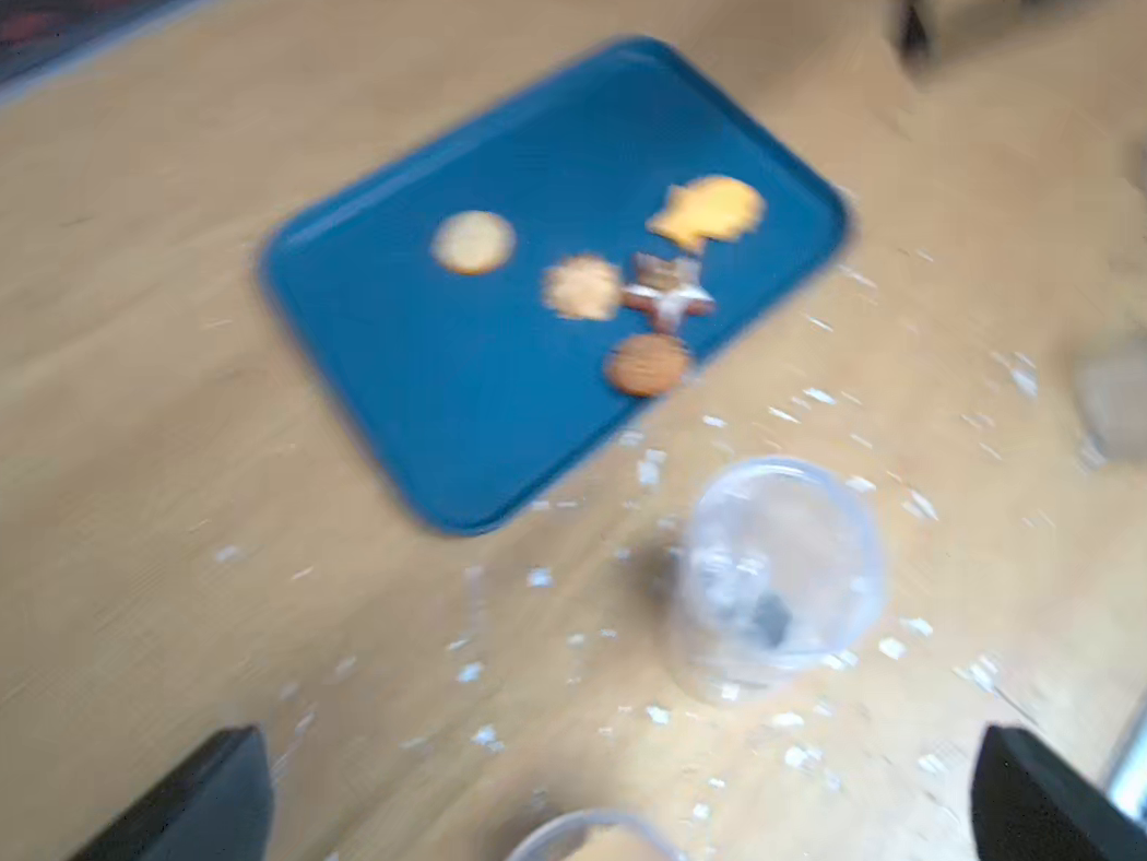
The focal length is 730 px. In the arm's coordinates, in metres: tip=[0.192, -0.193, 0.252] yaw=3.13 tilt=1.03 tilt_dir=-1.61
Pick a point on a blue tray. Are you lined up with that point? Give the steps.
Blue tray: at (421, 346)
Where the gripper would land if it went straight down: (585, 819)
Offset right in the picture ≈ -0.093 m
Offset up in the picture ≈ 0.206 m
Picture right, in the arm's axes = (cos(yaw), sin(yaw)) = (cos(3.13), sin(3.13)) = (-1.000, 0.012)
Picture up, in the arm's axes = (-sin(yaw), cos(yaw)) = (-0.012, -1.000)
Move = offset right × picture right + offset up × picture up = -0.093 × (-1.000, 0.012) + 0.206 × (-0.012, -1.000) = (0.091, -0.207) m
Goal = tip + move = (0.192, -0.193) + (0.091, -0.207) = (0.283, -0.400) m
Distance to move = √(0.091² + (-0.207)²) = 0.226 m
Lined up (within 0.02 m)? 0.226 ≥ 0.02, so no
